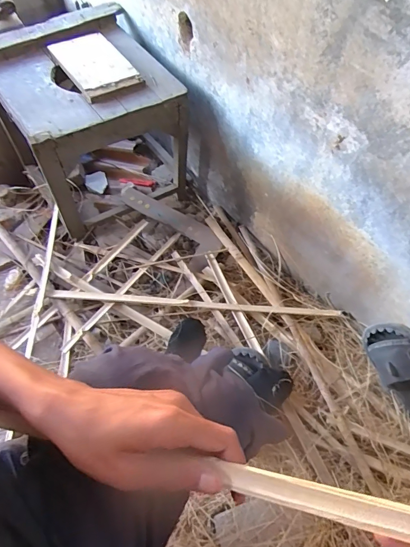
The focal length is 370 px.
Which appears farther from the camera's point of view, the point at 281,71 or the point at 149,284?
the point at 149,284

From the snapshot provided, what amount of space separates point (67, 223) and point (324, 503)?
1.08 m

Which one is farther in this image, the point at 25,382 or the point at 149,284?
the point at 149,284

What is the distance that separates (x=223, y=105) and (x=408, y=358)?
2.591 feet

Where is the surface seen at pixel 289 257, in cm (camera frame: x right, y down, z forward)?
(26.2, -5.0, 111.5)

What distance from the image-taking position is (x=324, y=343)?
1021 mm

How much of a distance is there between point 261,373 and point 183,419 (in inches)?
25.78

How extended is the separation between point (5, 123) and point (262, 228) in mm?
829

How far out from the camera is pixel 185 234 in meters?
1.21

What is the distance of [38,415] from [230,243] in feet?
3.03

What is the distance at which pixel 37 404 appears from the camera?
12.11 inches

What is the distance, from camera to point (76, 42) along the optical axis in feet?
3.41

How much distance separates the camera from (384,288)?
0.85 metres

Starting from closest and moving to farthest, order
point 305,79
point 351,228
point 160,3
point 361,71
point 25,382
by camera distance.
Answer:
point 25,382, point 361,71, point 305,79, point 351,228, point 160,3

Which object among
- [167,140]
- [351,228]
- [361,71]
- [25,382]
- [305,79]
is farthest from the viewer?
[167,140]

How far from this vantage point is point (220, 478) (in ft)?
0.92

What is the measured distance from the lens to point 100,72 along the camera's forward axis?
0.99 m

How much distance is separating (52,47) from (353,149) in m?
0.86

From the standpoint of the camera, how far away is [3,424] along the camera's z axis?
1.344 feet

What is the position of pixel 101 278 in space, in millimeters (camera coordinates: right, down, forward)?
(-313, 13, 1132)

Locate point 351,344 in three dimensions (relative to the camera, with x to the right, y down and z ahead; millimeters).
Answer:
(411, 199, 1012)

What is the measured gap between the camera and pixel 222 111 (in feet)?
3.27

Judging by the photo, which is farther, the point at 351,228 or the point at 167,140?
the point at 167,140
